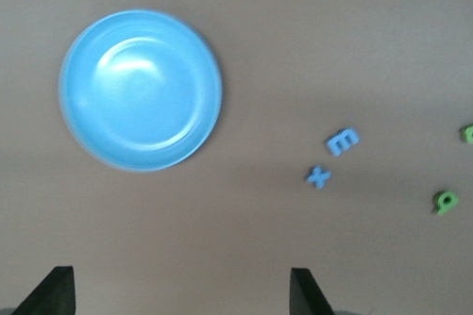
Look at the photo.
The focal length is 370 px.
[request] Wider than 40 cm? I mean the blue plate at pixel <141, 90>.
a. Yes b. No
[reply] b
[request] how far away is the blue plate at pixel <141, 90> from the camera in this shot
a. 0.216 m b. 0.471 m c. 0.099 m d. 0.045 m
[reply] b
